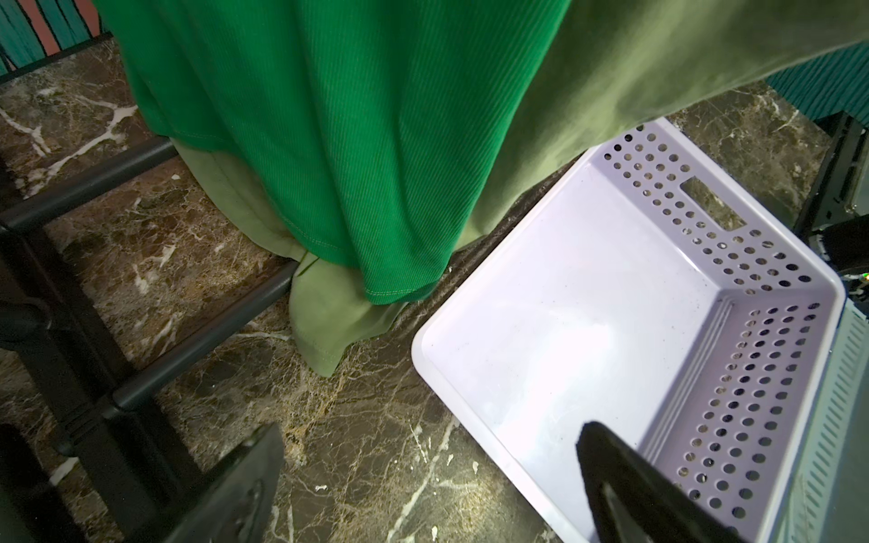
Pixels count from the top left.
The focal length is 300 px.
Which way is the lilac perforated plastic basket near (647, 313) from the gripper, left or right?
Right
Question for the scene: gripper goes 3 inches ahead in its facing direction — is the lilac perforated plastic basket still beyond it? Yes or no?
Yes
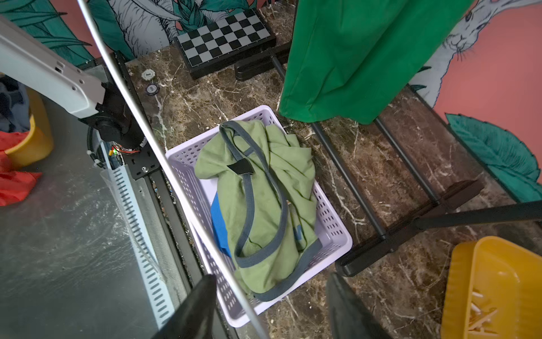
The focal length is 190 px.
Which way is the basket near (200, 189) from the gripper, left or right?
Left
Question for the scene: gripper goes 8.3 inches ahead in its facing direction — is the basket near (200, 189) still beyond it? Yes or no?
Yes
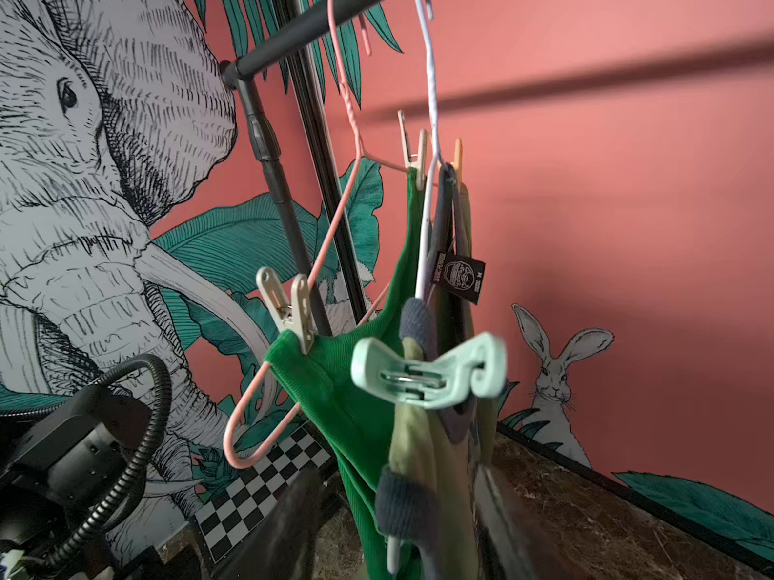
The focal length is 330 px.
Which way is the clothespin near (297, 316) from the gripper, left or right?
Left
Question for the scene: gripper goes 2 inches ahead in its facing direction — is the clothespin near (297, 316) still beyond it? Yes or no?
Yes
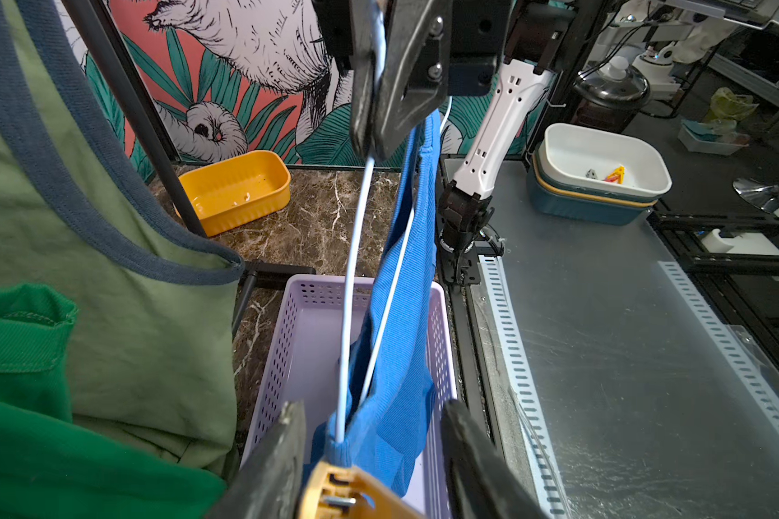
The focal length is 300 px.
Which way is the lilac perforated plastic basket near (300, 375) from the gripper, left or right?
Left
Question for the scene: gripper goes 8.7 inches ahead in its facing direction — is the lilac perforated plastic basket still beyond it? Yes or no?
Yes
